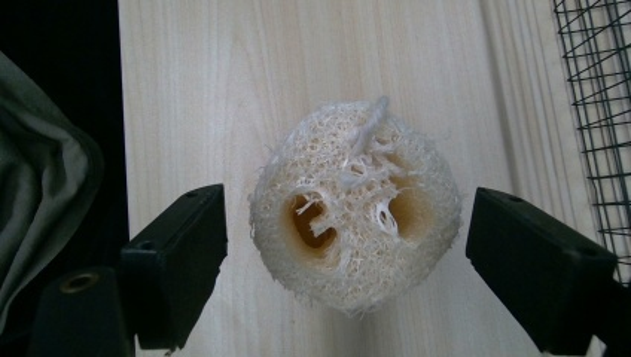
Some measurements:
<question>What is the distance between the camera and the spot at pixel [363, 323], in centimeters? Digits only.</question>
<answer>16.4</answer>
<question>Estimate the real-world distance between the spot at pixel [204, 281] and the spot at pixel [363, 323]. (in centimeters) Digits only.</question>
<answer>10.9</answer>
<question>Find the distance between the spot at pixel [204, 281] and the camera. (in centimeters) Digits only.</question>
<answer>8.2</answer>
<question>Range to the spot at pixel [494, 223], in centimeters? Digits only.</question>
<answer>8.5</answer>
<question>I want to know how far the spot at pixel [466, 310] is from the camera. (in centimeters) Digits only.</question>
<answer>16.3</answer>
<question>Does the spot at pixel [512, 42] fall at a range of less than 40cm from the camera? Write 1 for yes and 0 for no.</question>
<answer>1</answer>
